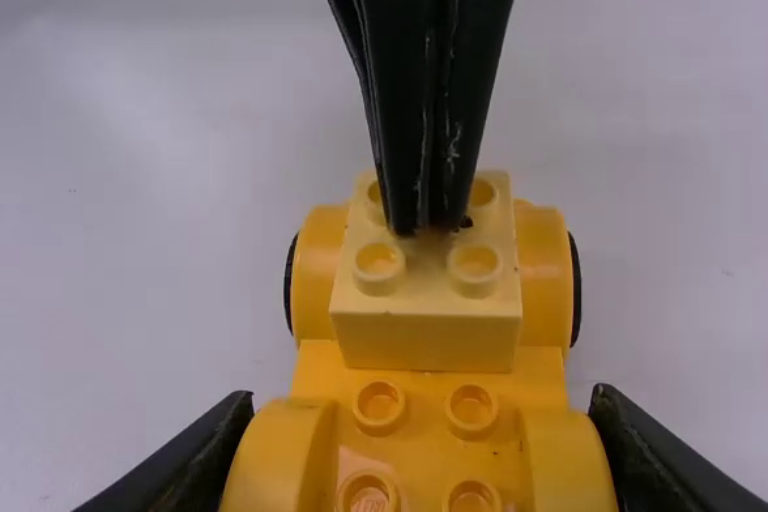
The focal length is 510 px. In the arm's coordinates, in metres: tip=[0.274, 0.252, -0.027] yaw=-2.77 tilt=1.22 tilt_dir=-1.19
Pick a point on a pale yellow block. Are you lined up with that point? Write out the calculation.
Pale yellow block: pixel (425, 340)
Where the gripper would land if it went straight down: (423, 418)
Gap right in the image ~ 0.001 m
Gap up in the image ~ 0.007 m
Image right, in the arm's axes = (cos(yaw), sin(yaw)) = (cos(-2.77), sin(-2.77)) = (-0.932, -0.363)
Image up, in the arm's axes = (-sin(yaw), cos(yaw)) = (0.363, -0.932)
Move = gap right * image right + gap up * image up = 0.001 * (-0.932, -0.363) + 0.007 * (0.363, -0.932) = (0.002, -0.007) m
Goal = tip + move = (0.274, 0.252) + (0.002, -0.007) = (0.276, 0.245) m
Length of the move = sqrt(0.002**2 + (-0.007)**2) = 0.007 m
Lined up (within 0.02 m)? 0.007 < 0.02, so yes
